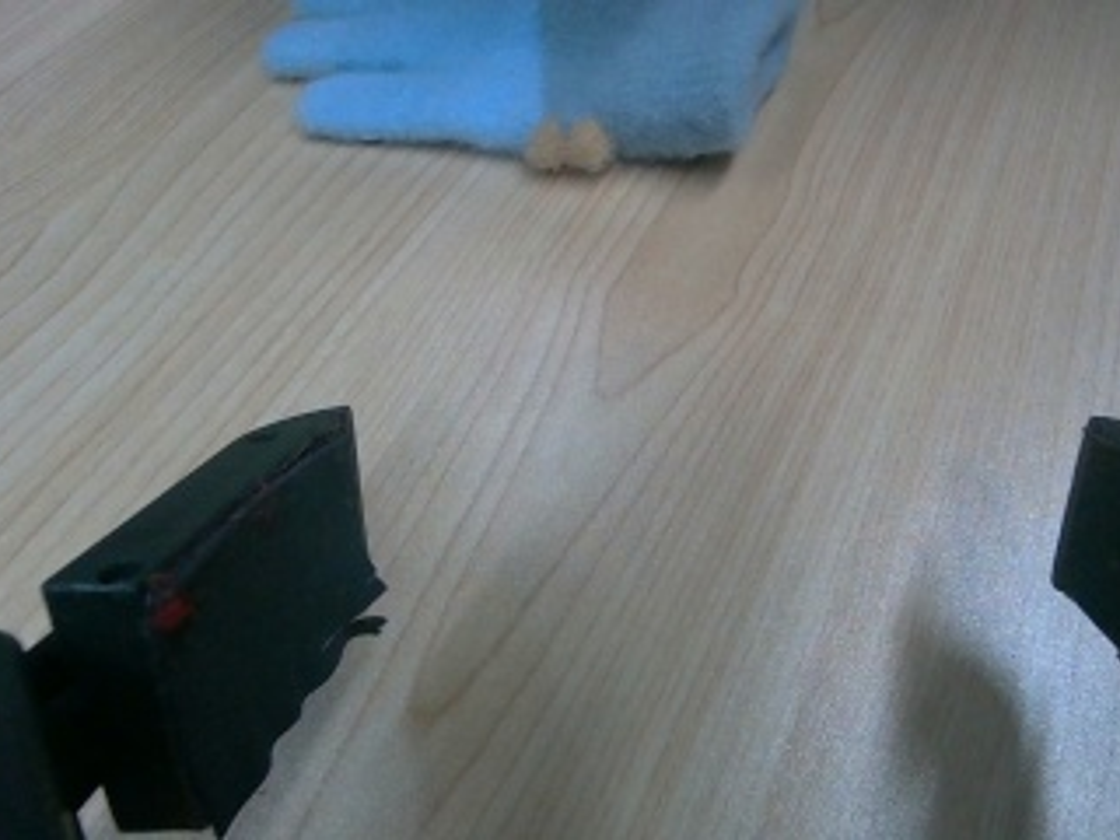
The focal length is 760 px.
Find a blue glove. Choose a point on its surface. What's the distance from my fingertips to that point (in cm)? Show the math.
Where the fingertips would meet: at (705, 471), depth: about 11.4 cm
Blue glove: at (575, 82), depth: about 16.3 cm
Forward = object depth - fingertip depth = 16.3 - 11.4 = 4.9 cm
Right of the fingertips: about -2.4 cm
Down from the fingertips: about -8.0 cm
Straight-line distance = sqrt(forward^2 + right^2 + down^2) = sqrt(4.9^2 + (-2.4)^2 + (-8.0)^2) = 9.7 cm
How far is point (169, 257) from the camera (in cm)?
15.6
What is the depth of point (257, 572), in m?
0.07
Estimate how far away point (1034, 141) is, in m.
0.17
